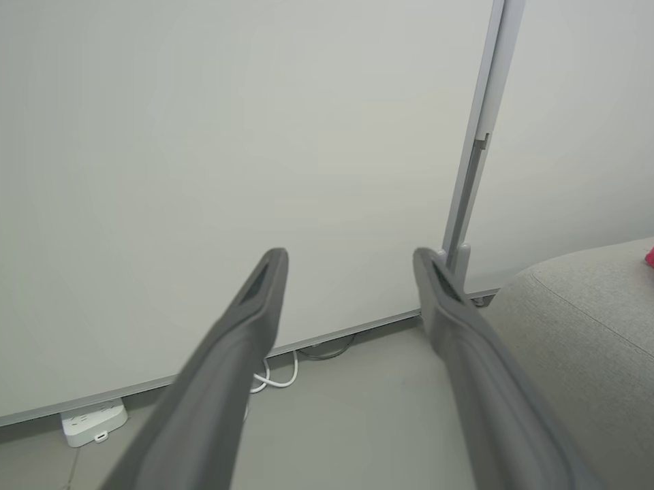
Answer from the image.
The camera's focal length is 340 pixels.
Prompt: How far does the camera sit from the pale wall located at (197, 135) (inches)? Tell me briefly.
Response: Close to 18.7in.

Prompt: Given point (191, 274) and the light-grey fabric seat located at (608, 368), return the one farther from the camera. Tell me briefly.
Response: point (191, 274)

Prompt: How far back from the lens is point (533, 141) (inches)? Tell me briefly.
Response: Somewhere near 27.8in.

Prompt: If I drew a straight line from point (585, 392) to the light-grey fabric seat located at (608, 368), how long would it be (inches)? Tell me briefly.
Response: 1.7in

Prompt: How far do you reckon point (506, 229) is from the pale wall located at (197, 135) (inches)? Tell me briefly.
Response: Roughly 28.6in.

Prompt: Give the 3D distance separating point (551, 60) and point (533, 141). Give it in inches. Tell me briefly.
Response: ~6.6in

